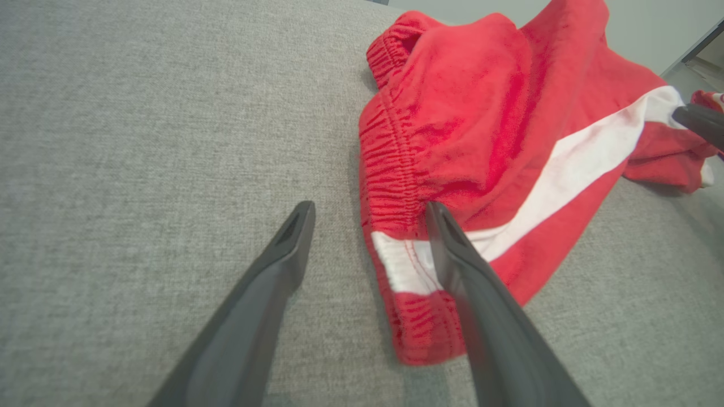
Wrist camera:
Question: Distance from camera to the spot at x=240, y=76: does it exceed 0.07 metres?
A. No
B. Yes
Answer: B

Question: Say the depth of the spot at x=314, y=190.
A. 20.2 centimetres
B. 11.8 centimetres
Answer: B

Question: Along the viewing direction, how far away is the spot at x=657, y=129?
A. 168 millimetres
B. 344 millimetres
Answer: A

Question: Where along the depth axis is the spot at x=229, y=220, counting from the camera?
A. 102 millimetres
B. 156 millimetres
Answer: A

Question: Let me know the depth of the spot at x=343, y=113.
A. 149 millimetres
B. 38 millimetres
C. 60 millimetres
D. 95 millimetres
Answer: A

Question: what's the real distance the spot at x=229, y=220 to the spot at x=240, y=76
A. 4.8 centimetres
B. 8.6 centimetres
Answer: B

